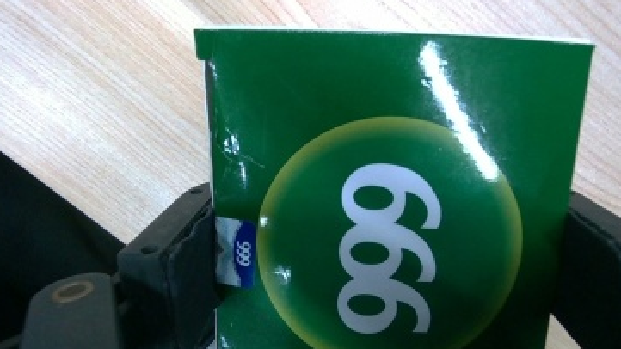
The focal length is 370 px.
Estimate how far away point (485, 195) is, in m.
0.076
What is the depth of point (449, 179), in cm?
7.5
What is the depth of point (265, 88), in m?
0.073
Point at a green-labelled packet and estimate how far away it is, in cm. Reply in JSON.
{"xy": [394, 136], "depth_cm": 7.4}
